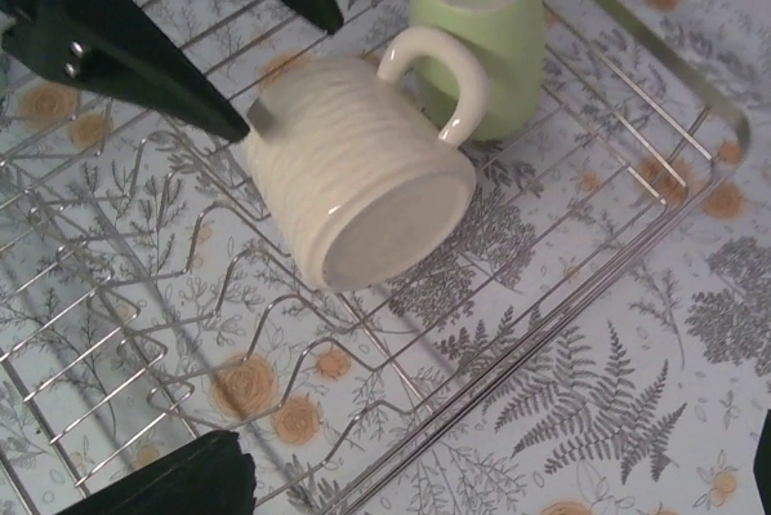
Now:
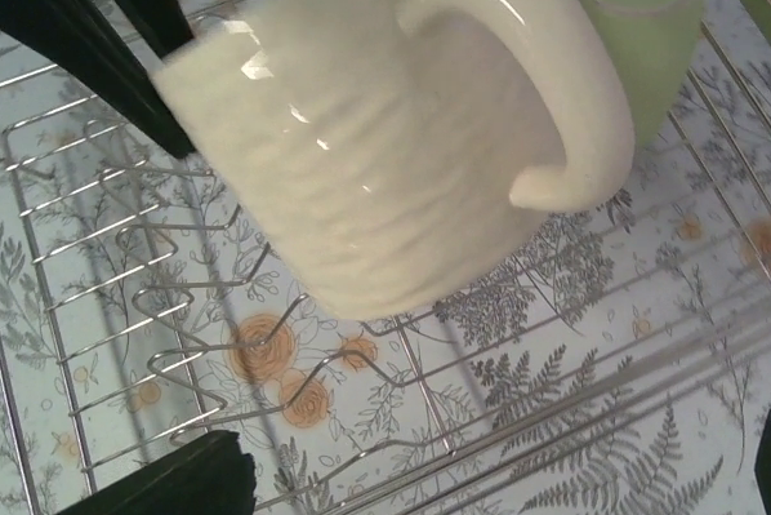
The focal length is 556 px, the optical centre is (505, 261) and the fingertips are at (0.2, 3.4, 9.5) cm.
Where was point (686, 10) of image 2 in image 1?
[528, 0]
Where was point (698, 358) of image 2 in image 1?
[623, 283]
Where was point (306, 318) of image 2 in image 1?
[277, 347]
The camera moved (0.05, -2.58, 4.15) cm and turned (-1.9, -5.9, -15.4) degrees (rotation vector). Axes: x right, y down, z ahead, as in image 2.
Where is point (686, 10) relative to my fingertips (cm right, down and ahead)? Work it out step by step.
Same point in image 1: (528, 0)
Lens distortion: small
With the camera's turn undone = (528, 0) rotated by (1.9, 5.9, 15.4) degrees = (660, -3)
Parallax in x = 660 - 686 = -26 px
Pixels from centre = 660 - 505 = 155 px
Depth = (focal length * move right - pixels from centre * move ahead) / parallax = (556 * 0.05 - 155 * 4.15) / (-26) = (27.8 - 643.25) / (-26) = -615.45 / (-26) = 23.7 cm
Right of the camera = (x - centre x) * depth / focal length = (686 - 505) * 23.7 / 556 = 7.7 cm
Down from the camera = (y - centre y) * depth / focal length = (10 - 261) * 23.7 / 556 = -10.7 cm
Offset = (right, down, depth) - fingertips = (7.7, -10.7, 23.7) - (0.2, 3.4, 9.5) = (7.5, -14.1, 14.2) cm
Would closing now pinch that exact spot? no
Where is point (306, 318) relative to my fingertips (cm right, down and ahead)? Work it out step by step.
Same point in image 1: (277, 347)
Lens distortion: small
With the camera's turn undone = (277, 347) rotated by (1.9, 5.9, 15.4) degrees = (330, 272)
Parallax in y = 272 - 318 = -46 px
Pixels from centre = 272 - 261 = 11 px
Depth = (focal length * move down - pixels from centre * move ahead) / parallax = (556 * (-2.58) - 11 * 4.15) / (-46) = (-1434.48 - 45.65) / (-46) = -1480.13 / (-46) = 32.2 cm
Right of the camera = (x - centre x) * depth / focal length = (306 - 505) * 32.2 / 556 = -11.5 cm
Down from the camera = (y - centre y) * depth / focal length = (318 - 261) * 32.2 / 556 = 3.3 cm
Offset = (right, down, depth) - fingertips = (-11.5, 3.3, 32.2) - (0.2, 3.4, 9.5) = (-11.7, -0.1, 22.7) cm
Would closing now pinch that exact spot? no
